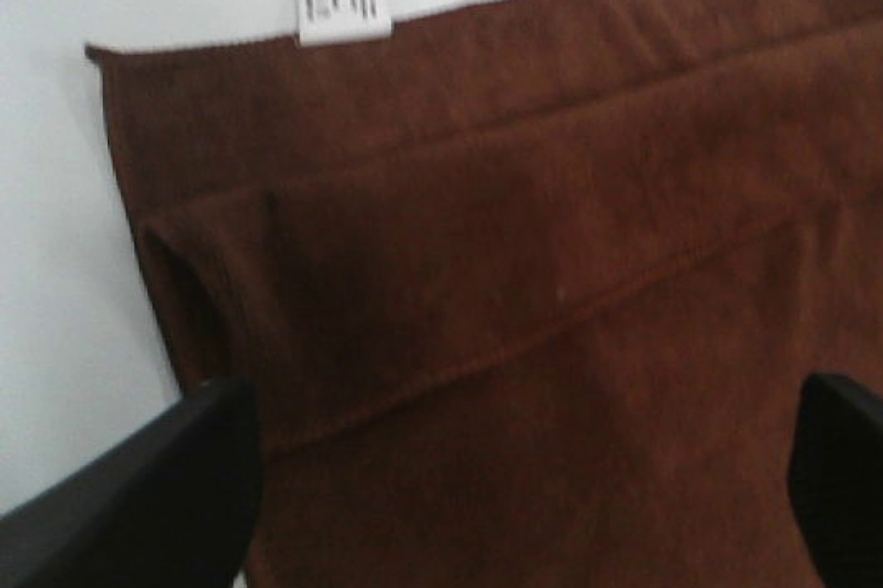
does the gripper need to shift right to line up with the towel near <597, 356> yes
